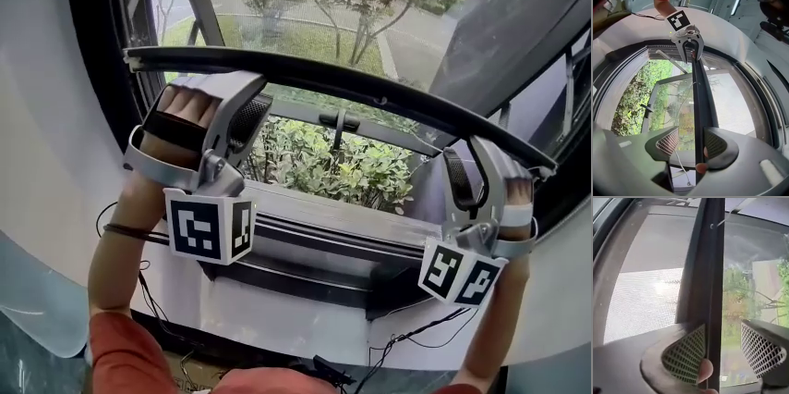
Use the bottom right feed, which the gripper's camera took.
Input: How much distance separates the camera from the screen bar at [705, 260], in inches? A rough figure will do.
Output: 5
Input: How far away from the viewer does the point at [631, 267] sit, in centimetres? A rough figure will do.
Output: 41
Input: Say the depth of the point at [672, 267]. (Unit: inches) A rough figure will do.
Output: 15
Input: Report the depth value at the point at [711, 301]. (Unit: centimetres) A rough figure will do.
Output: 12
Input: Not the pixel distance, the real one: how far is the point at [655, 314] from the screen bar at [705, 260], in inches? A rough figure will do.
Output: 11
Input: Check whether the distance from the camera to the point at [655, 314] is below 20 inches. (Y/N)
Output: Y
